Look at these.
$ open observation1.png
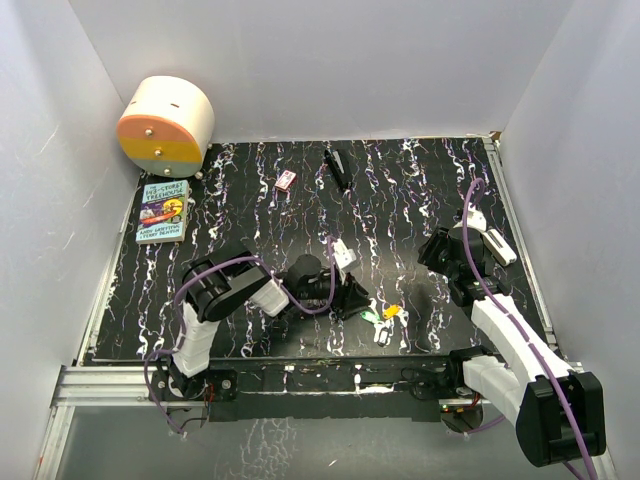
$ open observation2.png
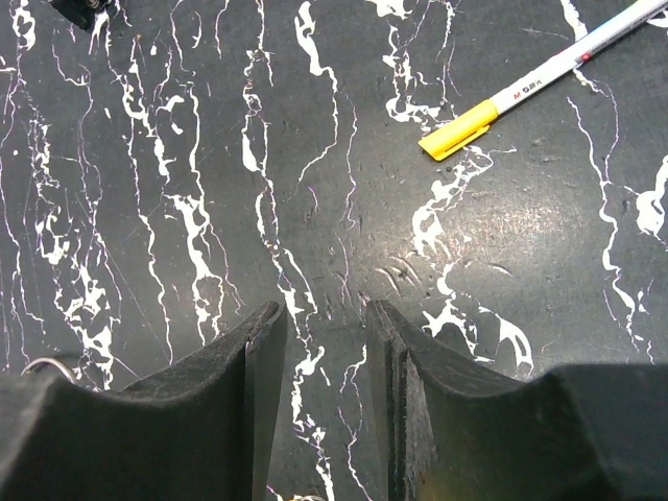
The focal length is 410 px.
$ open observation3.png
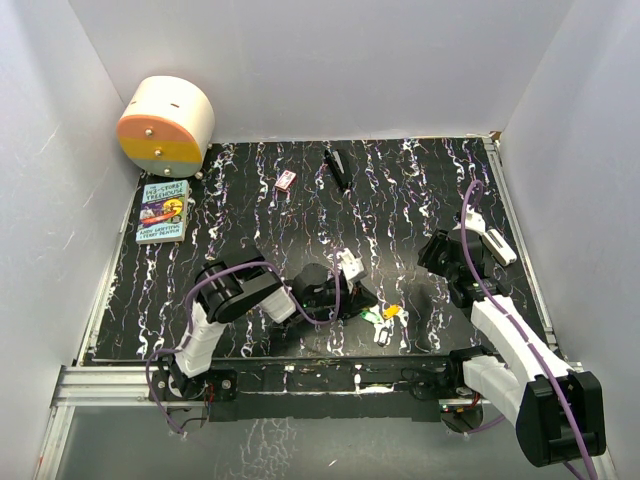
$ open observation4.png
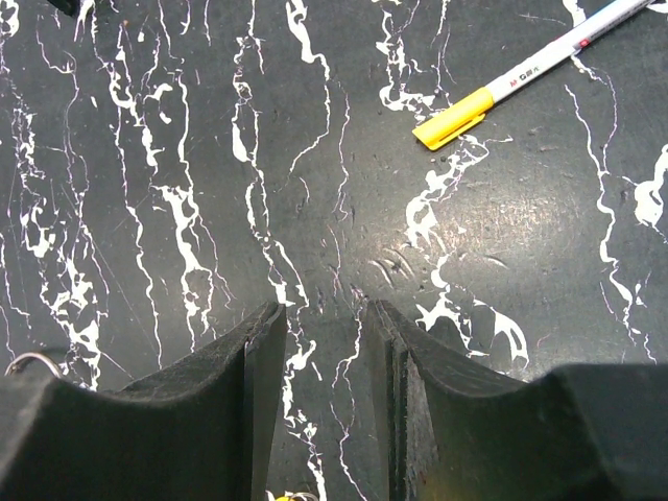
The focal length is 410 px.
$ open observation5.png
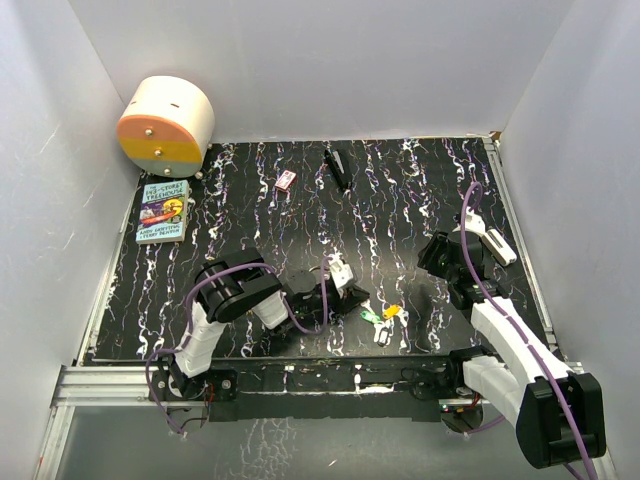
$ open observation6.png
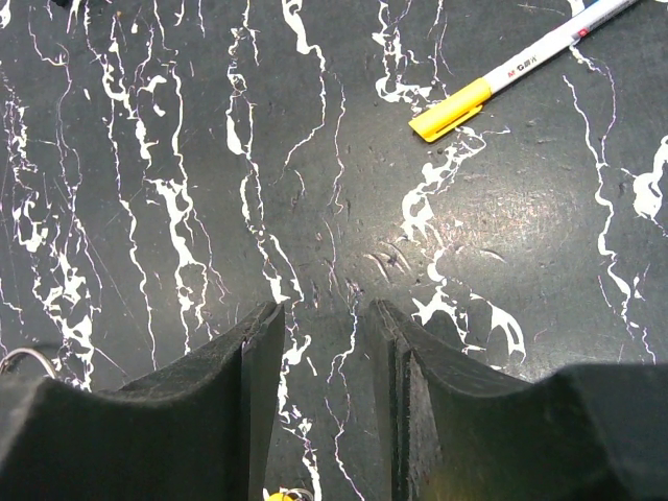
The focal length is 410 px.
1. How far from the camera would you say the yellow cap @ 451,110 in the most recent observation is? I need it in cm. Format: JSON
{"estimate_cm": 20.9}
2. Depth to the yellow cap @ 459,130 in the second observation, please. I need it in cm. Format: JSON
{"estimate_cm": 21.8}
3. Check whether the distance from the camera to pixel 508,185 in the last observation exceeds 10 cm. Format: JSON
{"estimate": true}
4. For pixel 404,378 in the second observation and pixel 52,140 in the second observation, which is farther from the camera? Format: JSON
{"estimate": "pixel 52,140 in the second observation"}
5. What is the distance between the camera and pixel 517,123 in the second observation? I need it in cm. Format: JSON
{"estimate_cm": 21.8}
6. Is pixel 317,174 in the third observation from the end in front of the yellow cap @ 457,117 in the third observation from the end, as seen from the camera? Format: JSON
{"estimate": false}
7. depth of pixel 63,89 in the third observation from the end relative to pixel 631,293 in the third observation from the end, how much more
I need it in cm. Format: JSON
{"estimate_cm": 12.5}
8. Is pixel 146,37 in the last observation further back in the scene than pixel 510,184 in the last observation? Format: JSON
{"estimate": true}
